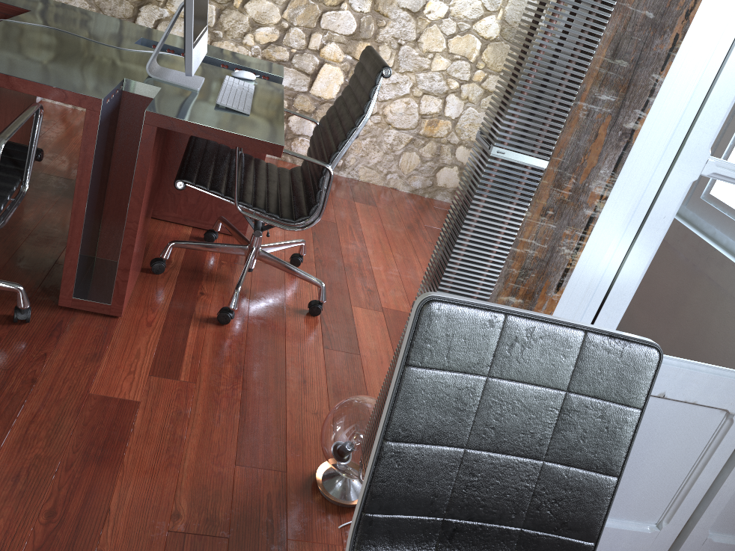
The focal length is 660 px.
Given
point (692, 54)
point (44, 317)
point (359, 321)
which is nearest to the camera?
point (692, 54)

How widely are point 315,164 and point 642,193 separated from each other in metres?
1.39

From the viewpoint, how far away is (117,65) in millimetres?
2277

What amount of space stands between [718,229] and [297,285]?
1.80 m

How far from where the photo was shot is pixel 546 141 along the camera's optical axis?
1.23 m

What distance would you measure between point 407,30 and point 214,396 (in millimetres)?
2727

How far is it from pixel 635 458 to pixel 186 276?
68.6 inches

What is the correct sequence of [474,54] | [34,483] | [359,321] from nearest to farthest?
[34,483]
[359,321]
[474,54]

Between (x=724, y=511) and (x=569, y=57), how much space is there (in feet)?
4.41

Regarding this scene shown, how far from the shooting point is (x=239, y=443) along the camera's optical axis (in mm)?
1921

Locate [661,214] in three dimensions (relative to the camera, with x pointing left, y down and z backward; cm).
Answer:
(-59, -12, -132)

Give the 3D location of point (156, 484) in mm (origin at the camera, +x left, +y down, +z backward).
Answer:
(533, 525, -1710)

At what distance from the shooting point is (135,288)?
2.45 m

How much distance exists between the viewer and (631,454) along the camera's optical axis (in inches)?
65.0

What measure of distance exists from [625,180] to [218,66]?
6.94 ft

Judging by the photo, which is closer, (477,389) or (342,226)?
(477,389)

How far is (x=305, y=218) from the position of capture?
2338 millimetres

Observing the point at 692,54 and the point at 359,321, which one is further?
the point at 359,321

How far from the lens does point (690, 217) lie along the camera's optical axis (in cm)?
135

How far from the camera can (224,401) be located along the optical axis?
2056 millimetres

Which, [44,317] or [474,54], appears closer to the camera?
[44,317]

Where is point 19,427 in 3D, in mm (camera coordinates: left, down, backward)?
(893, 389, -1734)

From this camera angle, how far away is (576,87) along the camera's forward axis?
1154 millimetres
